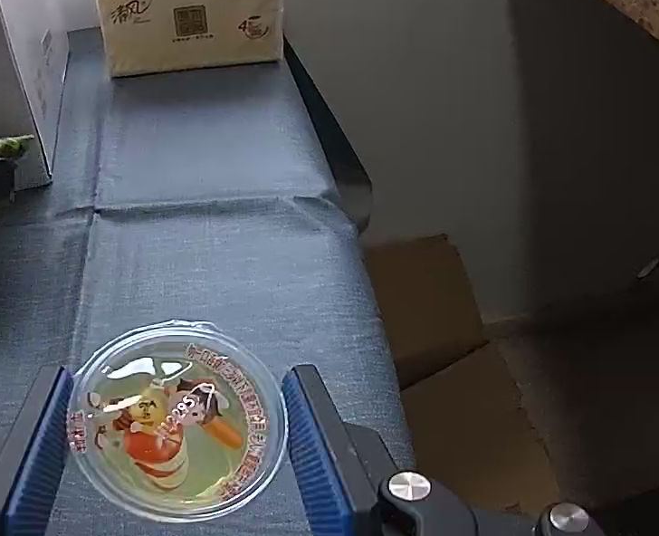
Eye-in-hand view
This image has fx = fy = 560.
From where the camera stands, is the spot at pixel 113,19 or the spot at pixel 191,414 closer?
The spot at pixel 191,414
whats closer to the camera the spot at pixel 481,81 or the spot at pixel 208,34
The spot at pixel 208,34
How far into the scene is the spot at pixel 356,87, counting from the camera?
~0.581 m
